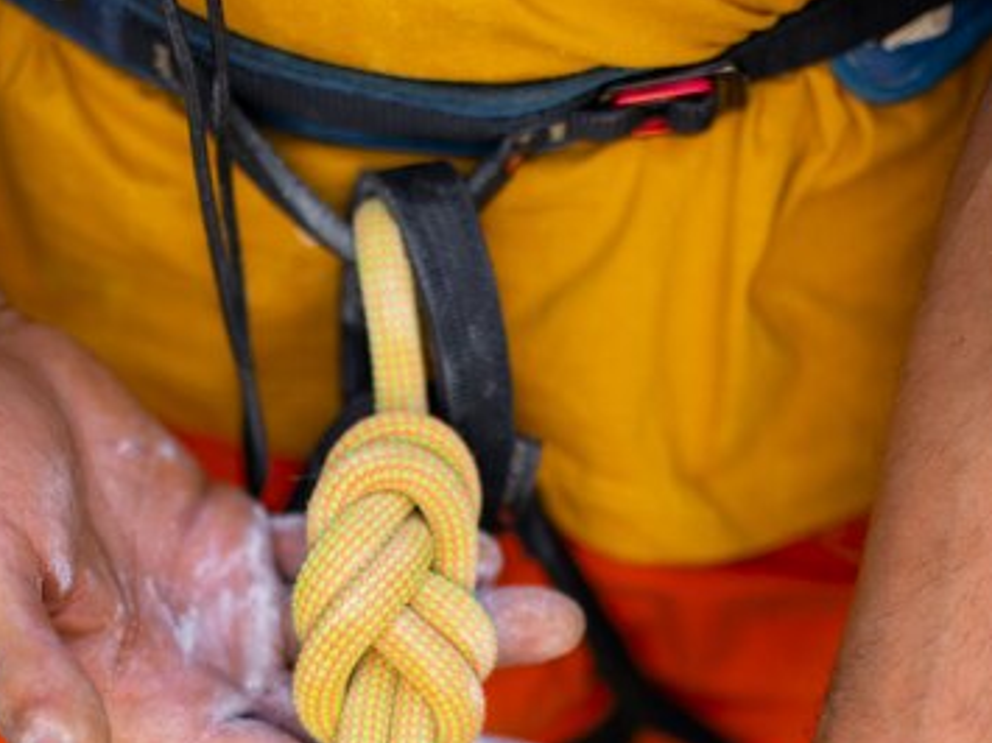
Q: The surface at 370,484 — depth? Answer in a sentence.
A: That's 65.6 cm.
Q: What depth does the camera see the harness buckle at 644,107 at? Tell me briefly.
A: 64.8 cm, roughly.
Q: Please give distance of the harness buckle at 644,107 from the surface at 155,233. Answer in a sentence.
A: I get 12.2 cm.
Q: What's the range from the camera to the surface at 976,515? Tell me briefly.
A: Roughly 61.8 cm from the viewpoint.
